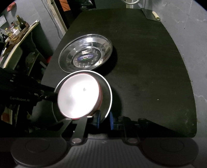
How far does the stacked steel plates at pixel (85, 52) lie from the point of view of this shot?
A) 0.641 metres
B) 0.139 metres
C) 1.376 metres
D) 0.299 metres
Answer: D) 0.299 metres
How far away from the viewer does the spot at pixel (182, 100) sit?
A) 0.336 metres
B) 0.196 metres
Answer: B) 0.196 metres
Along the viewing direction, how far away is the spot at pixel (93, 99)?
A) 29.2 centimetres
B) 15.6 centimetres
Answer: B) 15.6 centimetres
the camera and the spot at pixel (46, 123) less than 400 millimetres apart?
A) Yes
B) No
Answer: A) Yes
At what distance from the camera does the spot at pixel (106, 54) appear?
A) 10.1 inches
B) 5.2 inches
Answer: A) 10.1 inches
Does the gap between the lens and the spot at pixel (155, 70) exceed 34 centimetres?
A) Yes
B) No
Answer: B) No
